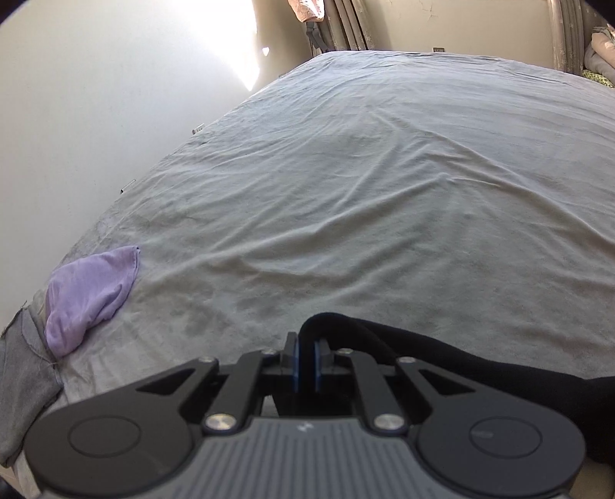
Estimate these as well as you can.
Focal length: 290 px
Out of the surface at (455,337) and the surface at (508,182), the one further from the camera is the surface at (508,182).
The surface at (455,337) and the surface at (338,434) are 6.4 inches apart.
Of the surface at (220,158) and the surface at (512,180), the more remote from the camera is the surface at (220,158).
The estimated depth of the surface at (414,326) from the camera is 7.9 inches.
